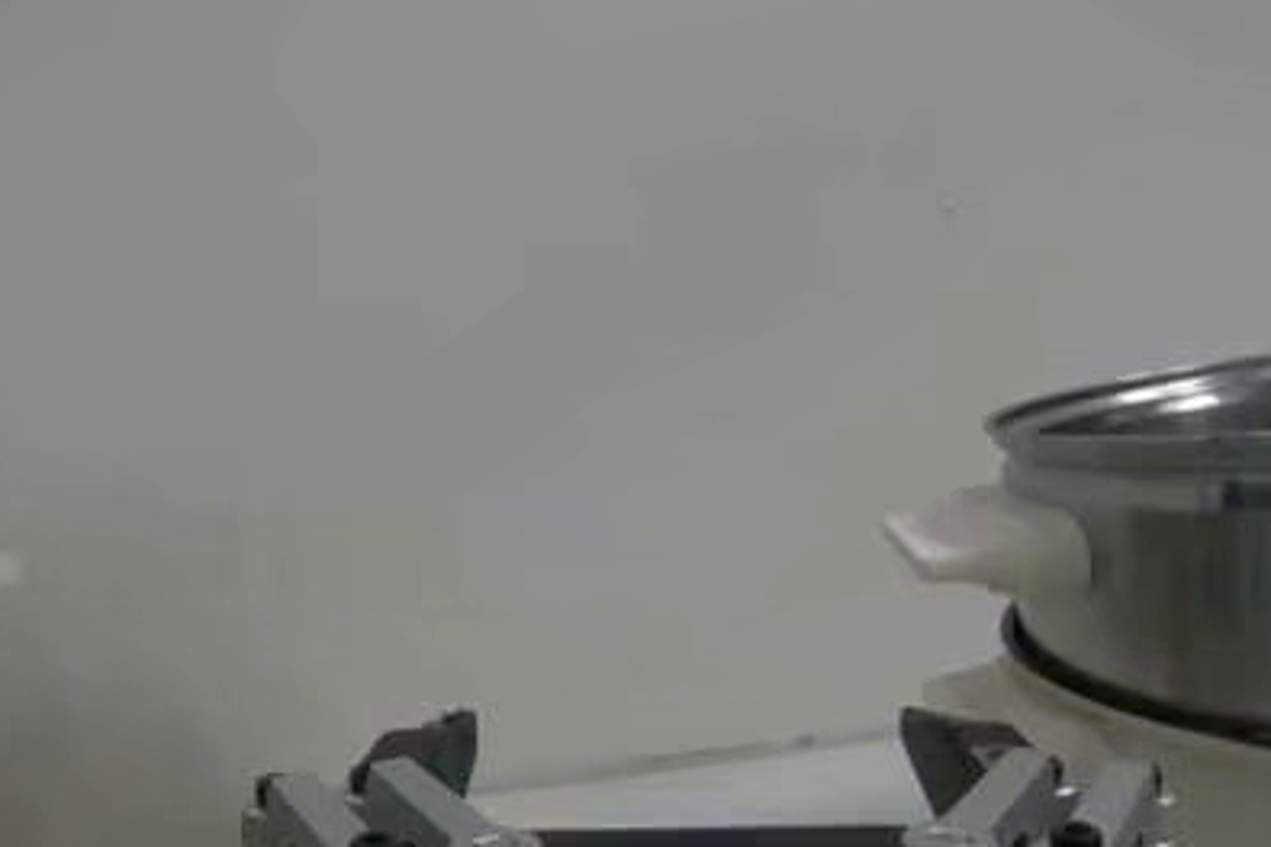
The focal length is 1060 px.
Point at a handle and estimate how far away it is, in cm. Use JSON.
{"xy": [995, 542], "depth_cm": 29.5}
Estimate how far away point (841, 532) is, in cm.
67.4
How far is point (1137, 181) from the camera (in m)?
0.635
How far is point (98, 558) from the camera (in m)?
0.693
